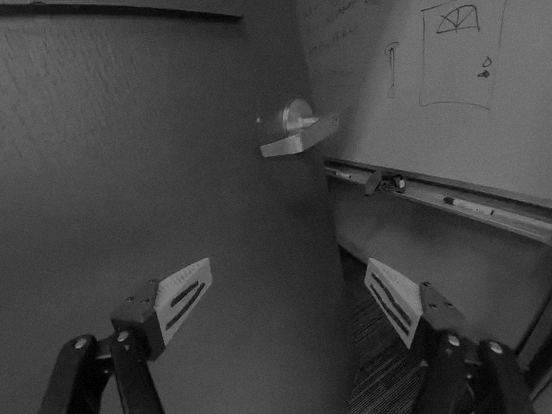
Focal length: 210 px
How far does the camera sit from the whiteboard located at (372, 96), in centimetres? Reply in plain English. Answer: Close to 73.3 cm.
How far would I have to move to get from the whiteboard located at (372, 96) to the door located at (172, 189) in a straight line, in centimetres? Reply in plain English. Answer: About 78.2 cm.
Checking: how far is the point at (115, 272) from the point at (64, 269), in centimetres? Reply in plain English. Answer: The distance is about 3.5 cm.
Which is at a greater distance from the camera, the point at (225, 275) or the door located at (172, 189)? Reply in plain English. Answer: I'd go with the point at (225, 275).
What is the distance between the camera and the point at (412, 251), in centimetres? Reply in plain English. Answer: Estimated at 104.8 cm.
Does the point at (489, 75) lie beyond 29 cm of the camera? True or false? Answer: True.
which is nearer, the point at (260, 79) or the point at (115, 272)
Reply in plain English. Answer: The point at (115, 272), it seems.
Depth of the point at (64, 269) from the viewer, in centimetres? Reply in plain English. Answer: That's 16.0 cm.
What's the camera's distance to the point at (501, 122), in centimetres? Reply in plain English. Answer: It's roughly 46.1 cm from the lens.
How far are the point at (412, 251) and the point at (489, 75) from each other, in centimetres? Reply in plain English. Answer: That's roughly 80.7 cm.
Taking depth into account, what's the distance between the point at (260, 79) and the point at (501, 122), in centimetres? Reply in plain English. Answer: Estimated: 56.3 cm.
